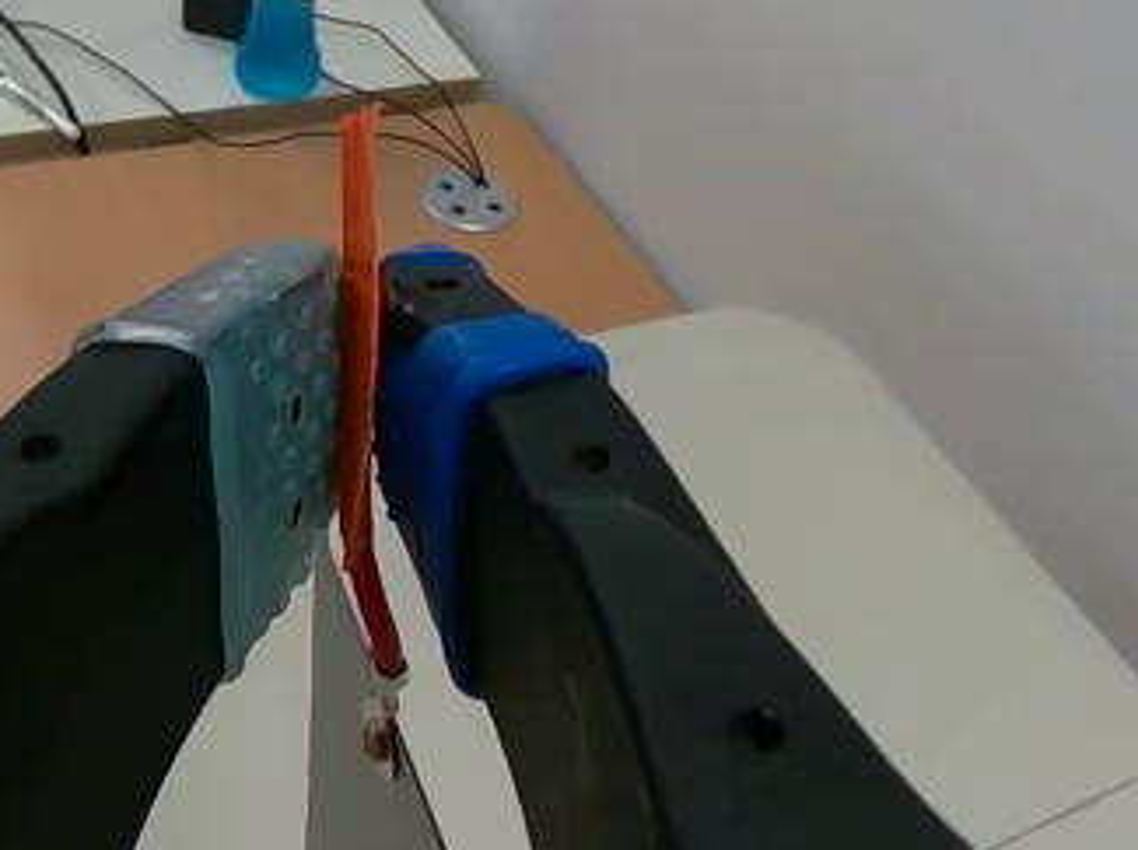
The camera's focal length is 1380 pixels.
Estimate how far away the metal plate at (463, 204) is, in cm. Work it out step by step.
Real size: about 7.2 cm
Opposite edges: (424, 192), (517, 210)
Size in the image = sqrt((517 - 424)^2 + (210 - 192)^2) = 95 px
Distance = focal length * real size / size in the image = 1380 * 7.2 / 95 = 104.6 cm
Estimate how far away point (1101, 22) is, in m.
0.657
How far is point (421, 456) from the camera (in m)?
0.110
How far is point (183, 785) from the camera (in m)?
0.442
